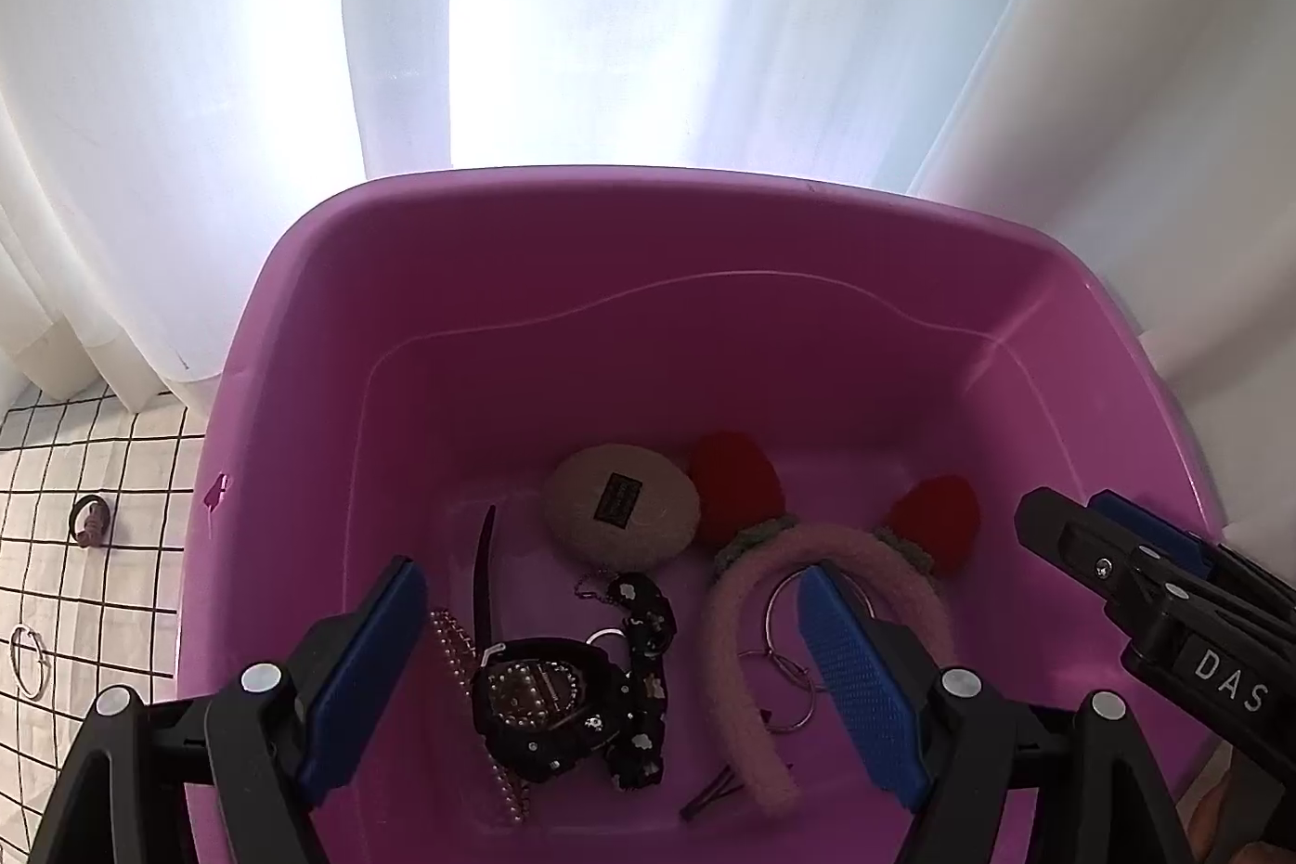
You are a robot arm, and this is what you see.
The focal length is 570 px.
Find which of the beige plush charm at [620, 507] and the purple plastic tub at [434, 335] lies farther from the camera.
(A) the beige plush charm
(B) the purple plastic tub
(A)
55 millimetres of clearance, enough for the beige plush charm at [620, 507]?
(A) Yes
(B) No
(B)
